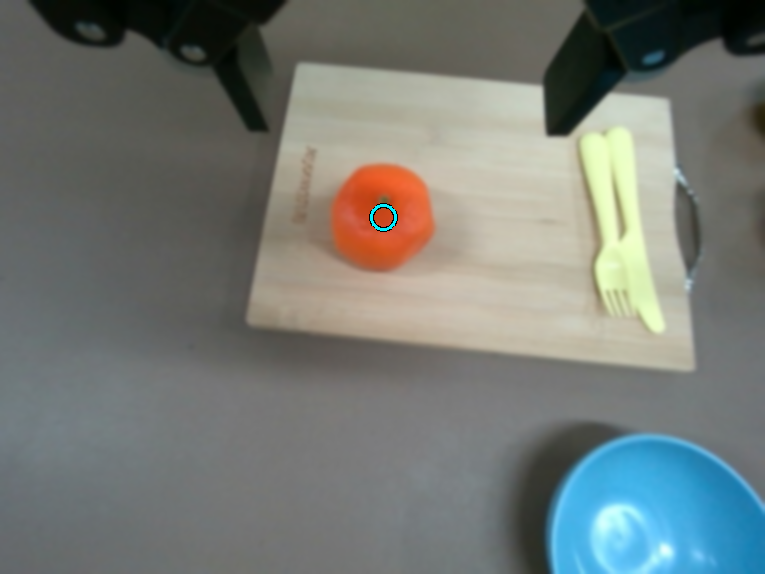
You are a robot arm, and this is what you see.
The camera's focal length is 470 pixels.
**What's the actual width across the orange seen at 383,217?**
Roughly 7.0 cm.

